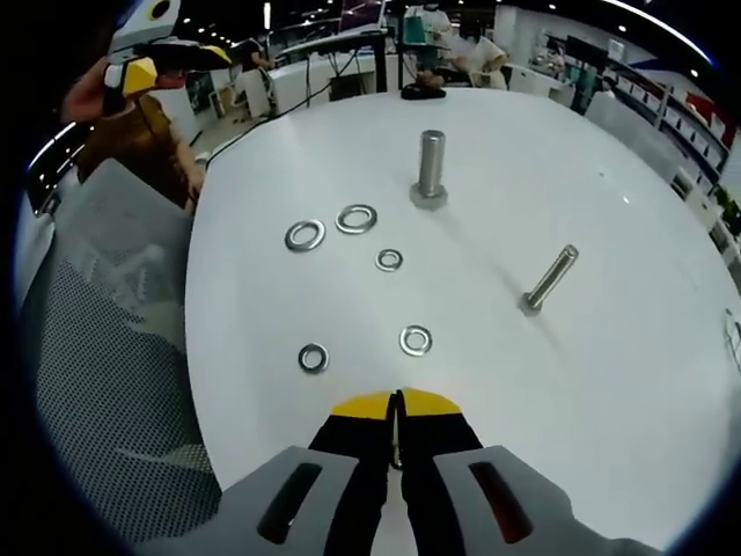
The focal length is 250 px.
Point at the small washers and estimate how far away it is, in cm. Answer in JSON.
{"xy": [416, 338], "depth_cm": 13.8}
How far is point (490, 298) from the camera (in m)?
0.148
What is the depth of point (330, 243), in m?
0.184
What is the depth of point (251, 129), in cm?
39.6
